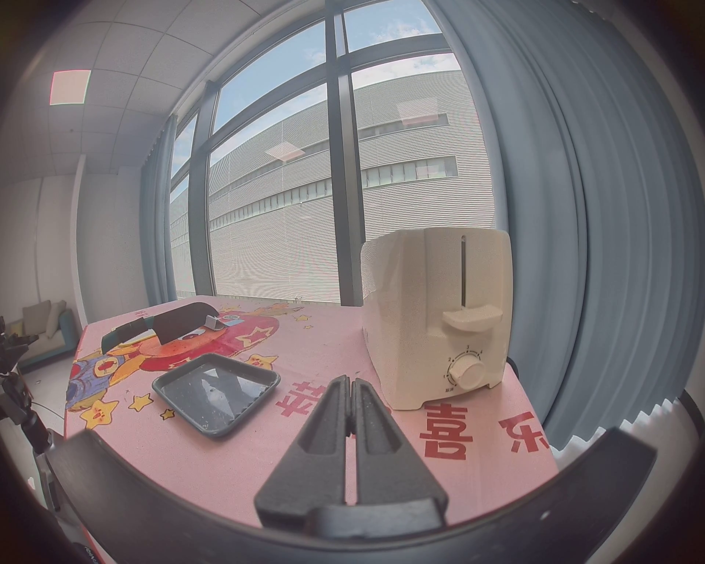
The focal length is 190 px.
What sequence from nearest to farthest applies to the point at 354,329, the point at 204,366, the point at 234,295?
the point at 204,366
the point at 354,329
the point at 234,295

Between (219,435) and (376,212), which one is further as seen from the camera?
(376,212)

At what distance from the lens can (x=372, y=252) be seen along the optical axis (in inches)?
8.56

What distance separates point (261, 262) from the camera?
1164mm

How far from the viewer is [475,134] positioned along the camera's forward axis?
0.581 meters

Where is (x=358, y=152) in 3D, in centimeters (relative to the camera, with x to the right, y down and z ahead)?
(3.3, -61.1, 79.7)

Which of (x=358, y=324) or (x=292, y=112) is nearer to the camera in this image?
(x=358, y=324)

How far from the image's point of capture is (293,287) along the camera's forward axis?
1.084m

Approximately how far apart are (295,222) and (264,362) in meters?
0.887

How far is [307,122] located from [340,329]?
1.115 m

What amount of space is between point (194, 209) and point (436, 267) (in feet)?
6.374

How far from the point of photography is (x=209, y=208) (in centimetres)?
136.6

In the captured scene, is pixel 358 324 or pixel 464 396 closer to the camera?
pixel 464 396

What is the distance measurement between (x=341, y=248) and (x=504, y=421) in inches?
29.86

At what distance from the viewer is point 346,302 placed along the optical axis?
2.725 ft

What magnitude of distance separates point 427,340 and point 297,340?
0.813 feet

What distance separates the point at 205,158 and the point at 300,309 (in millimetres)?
1883

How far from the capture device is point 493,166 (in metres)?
0.429

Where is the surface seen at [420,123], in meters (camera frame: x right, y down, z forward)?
(0.302, -0.696, 0.663)

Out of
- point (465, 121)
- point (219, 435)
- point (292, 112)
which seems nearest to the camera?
point (219, 435)

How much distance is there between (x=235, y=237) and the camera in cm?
124.8

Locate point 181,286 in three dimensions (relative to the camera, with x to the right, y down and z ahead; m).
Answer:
(-1.993, 0.057, 1.761)

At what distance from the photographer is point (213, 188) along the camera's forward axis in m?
1.302
